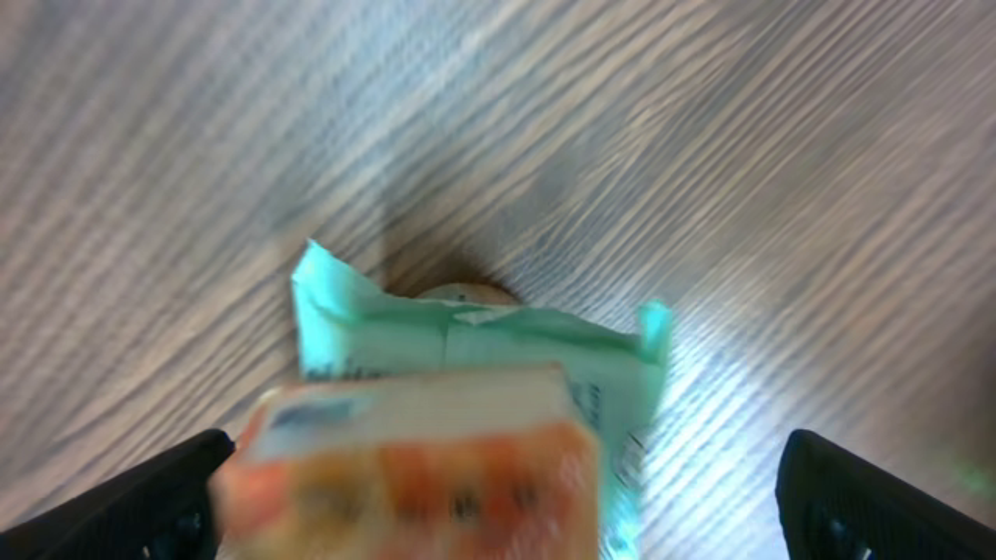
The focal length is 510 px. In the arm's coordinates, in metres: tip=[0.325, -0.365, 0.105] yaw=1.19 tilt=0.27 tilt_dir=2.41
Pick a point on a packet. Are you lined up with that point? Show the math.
Packet: pixel (469, 411)
Spot straight below the gripper: (494, 459)
Gap right in the image ≈ -0.005 m
Gap up in the image ≈ 0.015 m
Image right, in the arm's axes = (cos(yaw), sin(yaw)) = (cos(1.19), sin(1.19)) = (0.372, 0.928)
Image up, in the arm's axes = (-sin(yaw), cos(yaw)) = (-0.928, 0.372)
Move = gap right × image right + gap up × image up = -0.005 × (0.372, 0.928) + 0.015 × (-0.928, 0.372) = (-0.016, 0.001) m
Goal = tip + move = (0.325, -0.365) + (-0.016, 0.001) = (0.309, -0.364) m
Length of the move = √((-0.016)² + 0.001²) = 0.016 m
Lined up (within 0.02 m)? 0.016 < 0.02, so yes
